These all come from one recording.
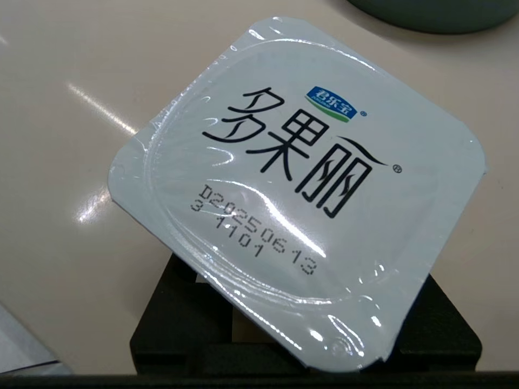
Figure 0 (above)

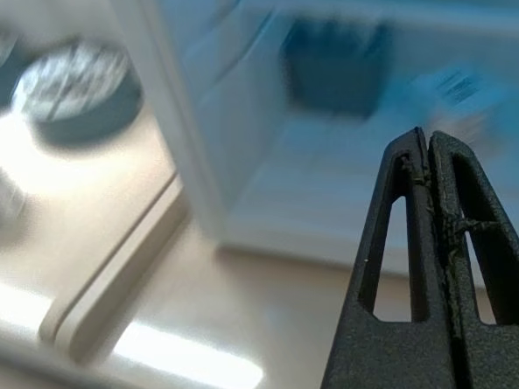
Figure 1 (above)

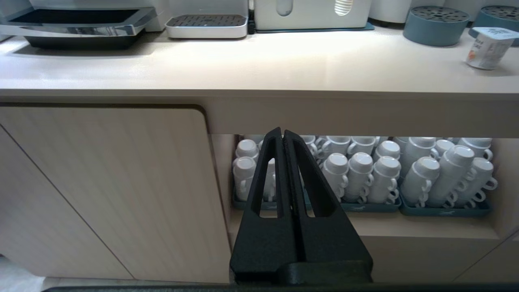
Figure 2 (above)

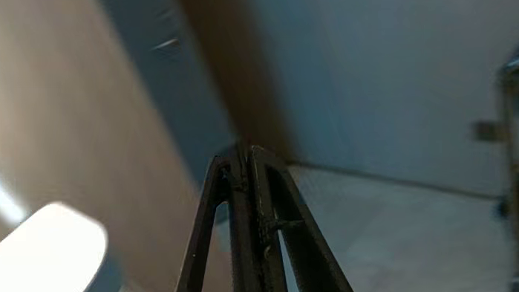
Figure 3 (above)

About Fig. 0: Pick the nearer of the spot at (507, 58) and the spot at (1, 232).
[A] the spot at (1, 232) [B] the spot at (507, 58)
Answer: [A]
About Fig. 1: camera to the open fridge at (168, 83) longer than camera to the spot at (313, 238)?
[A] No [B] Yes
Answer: [A]
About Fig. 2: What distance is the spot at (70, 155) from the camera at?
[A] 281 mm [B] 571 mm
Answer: [B]
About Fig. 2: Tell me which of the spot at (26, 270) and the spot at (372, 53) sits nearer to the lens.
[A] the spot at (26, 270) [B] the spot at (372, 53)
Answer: [B]
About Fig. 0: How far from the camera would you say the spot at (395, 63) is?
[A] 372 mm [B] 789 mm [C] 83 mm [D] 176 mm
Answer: [D]
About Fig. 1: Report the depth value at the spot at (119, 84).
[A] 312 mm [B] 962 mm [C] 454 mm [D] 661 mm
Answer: [D]
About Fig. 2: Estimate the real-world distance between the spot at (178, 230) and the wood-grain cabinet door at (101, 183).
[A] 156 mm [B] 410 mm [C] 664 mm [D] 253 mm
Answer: [D]
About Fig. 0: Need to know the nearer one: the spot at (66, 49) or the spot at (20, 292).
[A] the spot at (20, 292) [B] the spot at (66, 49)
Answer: [A]
